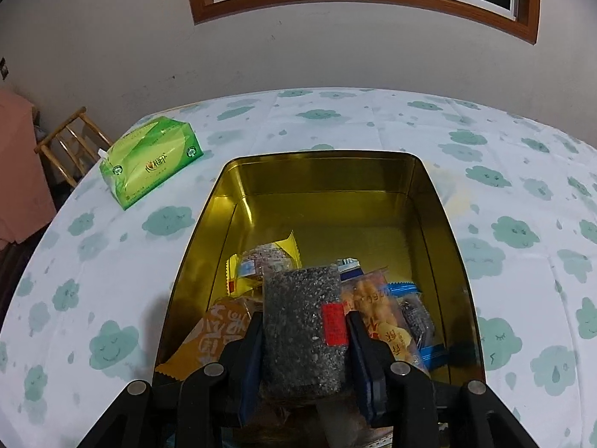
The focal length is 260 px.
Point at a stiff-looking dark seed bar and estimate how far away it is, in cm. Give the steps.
Pixel: (303, 330)
Opposite edges: (263, 333), (346, 333)
Size in the image = 346 - 263 = 83 px
Physical size ~ 3.3 cm
Depth = focal length * physical size / size in the image = 260 * 3.3 / 83 = 10.3 cm
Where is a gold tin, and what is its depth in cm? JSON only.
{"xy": [448, 236], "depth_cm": 15.4}
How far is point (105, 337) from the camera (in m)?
0.18
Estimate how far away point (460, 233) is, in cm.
21.4
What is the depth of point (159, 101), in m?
1.03
